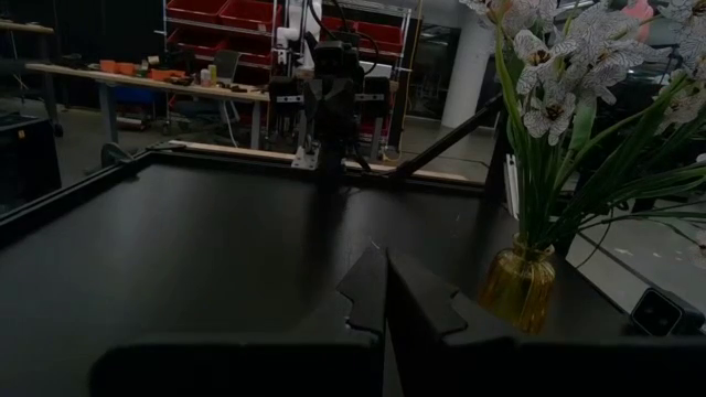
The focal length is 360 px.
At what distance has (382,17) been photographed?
4.66 metres

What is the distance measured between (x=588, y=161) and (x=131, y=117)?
208.04 inches

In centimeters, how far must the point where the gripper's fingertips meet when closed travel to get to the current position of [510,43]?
19.4

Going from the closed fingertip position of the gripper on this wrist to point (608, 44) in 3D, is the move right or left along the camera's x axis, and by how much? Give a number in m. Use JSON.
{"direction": "right", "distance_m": 0.133}

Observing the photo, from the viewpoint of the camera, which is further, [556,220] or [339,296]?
[556,220]

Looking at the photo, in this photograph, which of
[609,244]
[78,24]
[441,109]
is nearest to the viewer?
[609,244]

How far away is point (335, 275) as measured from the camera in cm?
43.4

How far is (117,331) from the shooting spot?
307mm

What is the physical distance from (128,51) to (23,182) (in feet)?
7.00

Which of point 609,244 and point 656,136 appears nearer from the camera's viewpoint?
point 656,136

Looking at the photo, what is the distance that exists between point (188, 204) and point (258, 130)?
2603 mm

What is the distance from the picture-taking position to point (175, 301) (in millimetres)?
352

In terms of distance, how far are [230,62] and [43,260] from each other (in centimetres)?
334.1

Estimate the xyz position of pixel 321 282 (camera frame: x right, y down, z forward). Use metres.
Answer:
(-0.039, 0.094, 0.415)

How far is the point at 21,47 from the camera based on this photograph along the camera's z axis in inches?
127.58

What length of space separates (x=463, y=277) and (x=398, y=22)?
4939 mm

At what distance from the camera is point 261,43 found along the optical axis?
401.1 cm

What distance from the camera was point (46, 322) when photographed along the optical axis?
30.5cm

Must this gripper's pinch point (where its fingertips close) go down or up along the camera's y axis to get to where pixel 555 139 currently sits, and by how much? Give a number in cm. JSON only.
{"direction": "up", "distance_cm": 5.8}

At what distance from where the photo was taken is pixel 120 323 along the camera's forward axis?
316mm

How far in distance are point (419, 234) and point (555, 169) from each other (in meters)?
0.34

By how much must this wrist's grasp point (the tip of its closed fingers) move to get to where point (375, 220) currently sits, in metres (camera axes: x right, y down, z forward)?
(0.024, 0.011, 0.492)

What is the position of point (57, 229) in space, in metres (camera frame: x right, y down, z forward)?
(-0.370, 0.035, 0.439)

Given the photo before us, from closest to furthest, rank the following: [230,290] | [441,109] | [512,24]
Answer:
1. [512,24]
2. [230,290]
3. [441,109]

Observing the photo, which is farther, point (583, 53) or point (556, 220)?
point (556, 220)

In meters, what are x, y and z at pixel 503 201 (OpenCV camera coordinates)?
(0.320, -0.001, 0.770)

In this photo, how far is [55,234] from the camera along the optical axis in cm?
43.1
